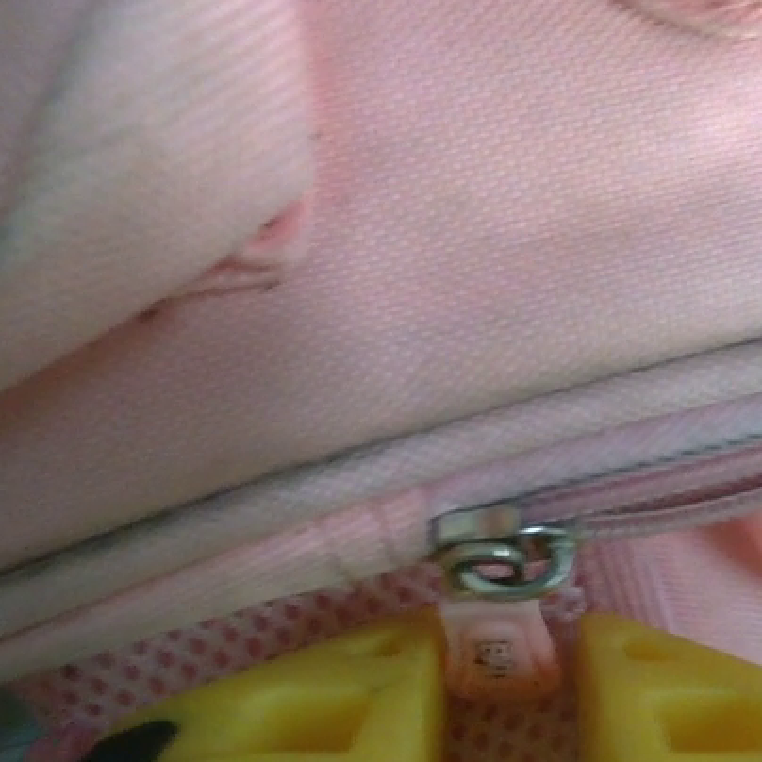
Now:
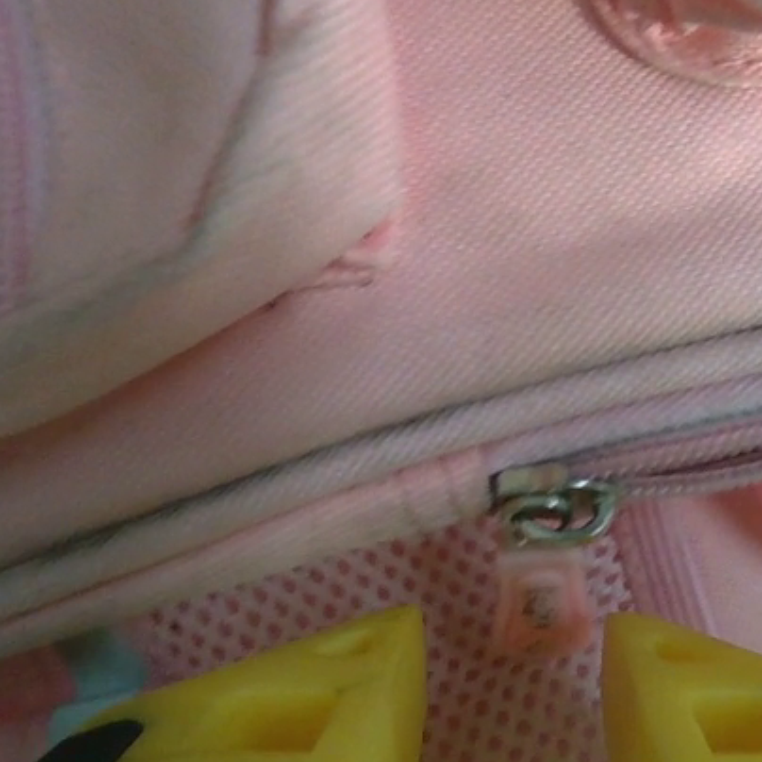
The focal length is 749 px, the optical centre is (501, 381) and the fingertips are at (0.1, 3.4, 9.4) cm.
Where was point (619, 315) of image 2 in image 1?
[589, 330]
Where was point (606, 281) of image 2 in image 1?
[574, 287]
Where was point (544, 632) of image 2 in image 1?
[501, 683]
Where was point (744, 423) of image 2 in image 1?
[730, 453]
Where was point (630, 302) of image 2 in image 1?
[603, 314]
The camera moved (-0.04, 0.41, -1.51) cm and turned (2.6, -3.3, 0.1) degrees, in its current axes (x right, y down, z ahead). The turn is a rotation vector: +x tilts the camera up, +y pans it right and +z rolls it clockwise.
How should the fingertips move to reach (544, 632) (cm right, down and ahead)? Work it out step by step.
Match in image 1: (501, 683)
Lens distortion: small
Without the rotation = (501, 683) rotated by (-2.6, 3.3, -0.1) degrees = (545, 724)
Parallax in y = 724 - 632 = 92 px
Pixels from centre = 724 - 381 = 343 px
Depth = (focal length * move down - pixels from centre * move ahead) / parallax = (749 * 0.41 - 343 * (-1.51)) / 92 = (307.09 - (-517.93)) / 92 = 825.02 / 92 = 9.0 cm
Right of the camera = (x - centre x) * depth / focal length = (544 - 501) * 9.0 / 749 = 0.5 cm
Down from the camera = (y - centre y) * depth / focal length = (632 - 381) * 9.0 / 749 = 3.0 cm
Offset = (right, down, depth) - fingertips = (0.5, 3.0, 9.0) - (0.1, 3.4, 9.4) = (0.4, -0.4, -0.4) cm
Would the fingertips close on that exact spot? yes
